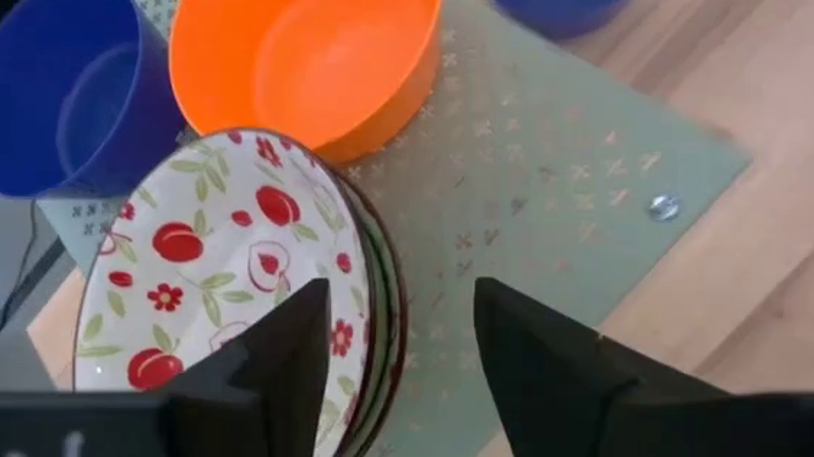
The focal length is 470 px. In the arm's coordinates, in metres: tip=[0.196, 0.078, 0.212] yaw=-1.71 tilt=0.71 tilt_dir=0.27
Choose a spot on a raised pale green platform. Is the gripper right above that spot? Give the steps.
Raised pale green platform: pixel (534, 145)
Going straight down, the gripper lands at: (459, 326)
Error right in the picture ≈ 0.035 m
Error up in the picture ≈ 0.070 m
Picture right, in the arm's axes = (cos(yaw), sin(yaw)) = (cos(-1.71), sin(-1.71)) = (-0.139, -0.990)
Picture up, in the arm's axes = (-sin(yaw), cos(yaw)) = (0.990, -0.139)
Move = error right * picture right + error up * picture up = 0.035 * (-0.139, -0.990) + 0.070 * (0.990, -0.139) = (0.064, -0.044) m
New position = tip + move = (0.196, 0.078) + (0.064, -0.044) = (0.260, 0.034) m
Distance to move = sqrt(0.064^2 + (-0.044)^2) = 0.078 m
Lined up (within 0.02 m)? 0.078 >= 0.02, so no
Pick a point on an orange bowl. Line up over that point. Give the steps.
Orange bowl: pixel (308, 42)
Going straight down, the gripper lands at: (459, 326)
Error right in the picture ≈ -0.063 m
Error up in the picture ≈ 0.138 m
Picture right, in the arm's axes = (cos(yaw), sin(yaw)) = (cos(-1.71), sin(-1.71)) = (-0.139, -0.990)
Picture up, in the arm's axes = (-sin(yaw), cos(yaw)) = (0.990, -0.139)
Move = error right * picture right + error up * picture up = -0.063 * (-0.139, -0.990) + 0.138 * (0.990, -0.139) = (0.145, 0.043) m
New position = tip + move = (0.196, 0.078) + (0.145, 0.043) = (0.341, 0.121) m
Distance to move = sqrt(0.145^2 + 0.043^2) = 0.151 m
Lined up to begin with (within 0.02 m)? 0.151 >= 0.02, so no
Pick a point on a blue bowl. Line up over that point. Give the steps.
Blue bowl: pixel (64, 87)
Going straight down, the gripper lands at: (459, 326)
Error right in the picture ≈ -0.223 m
Error up in the picture ≈ 0.145 m
Picture right, in the arm's axes = (cos(yaw), sin(yaw)) = (cos(-1.71), sin(-1.71)) = (-0.139, -0.990)
Picture up, in the arm's axes = (-sin(yaw), cos(yaw)) = (0.990, -0.139)
Move = error right * picture right + error up * picture up = -0.223 * (-0.139, -0.990) + 0.145 * (0.990, -0.139) = (0.175, 0.201) m
New position = tip + move = (0.196, 0.078) + (0.175, 0.201) = (0.371, 0.279) m
Distance to move = sqrt(0.175^2 + 0.201^2) = 0.267 m
Lined up to begin with (within 0.02 m)? 0.267 >= 0.02, so no
